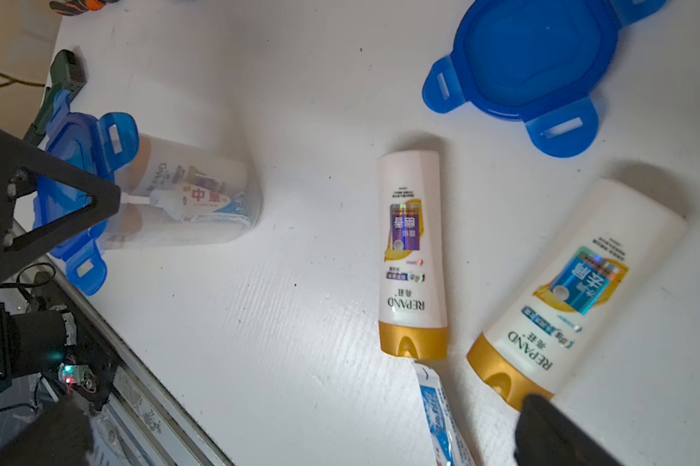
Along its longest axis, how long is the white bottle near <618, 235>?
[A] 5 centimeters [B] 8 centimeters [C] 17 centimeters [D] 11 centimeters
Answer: D
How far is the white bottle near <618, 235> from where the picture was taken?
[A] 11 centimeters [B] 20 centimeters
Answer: B
